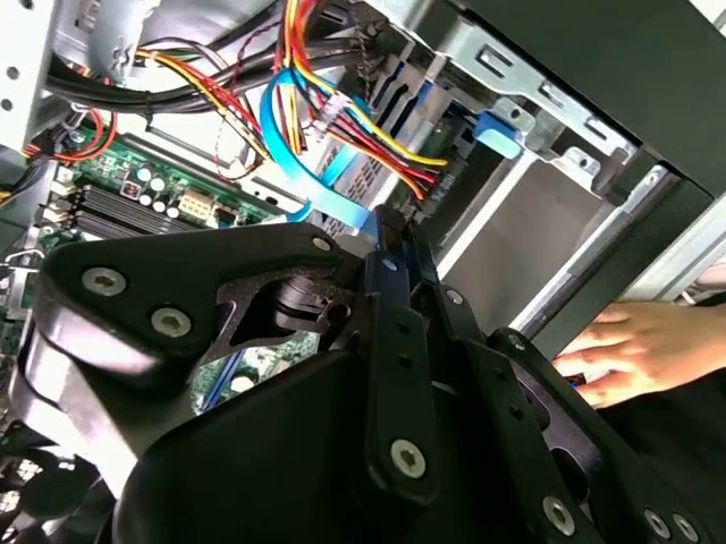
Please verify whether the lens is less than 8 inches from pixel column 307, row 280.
Yes
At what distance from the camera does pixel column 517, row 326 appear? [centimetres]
The range from the camera to pixel column 517, row 326 is 19.9 centimetres.
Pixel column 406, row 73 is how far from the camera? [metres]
The distance from the camera to pixel column 406, row 73 is 0.225 metres.
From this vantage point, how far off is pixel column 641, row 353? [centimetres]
In this image, the depth of pixel column 641, row 353 is roughly 41.4 centimetres.
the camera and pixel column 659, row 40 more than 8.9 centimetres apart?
Yes
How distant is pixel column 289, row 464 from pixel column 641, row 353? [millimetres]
Pixel column 289, row 464 lies at a distance from pixel column 641, row 353 of about 445 millimetres.
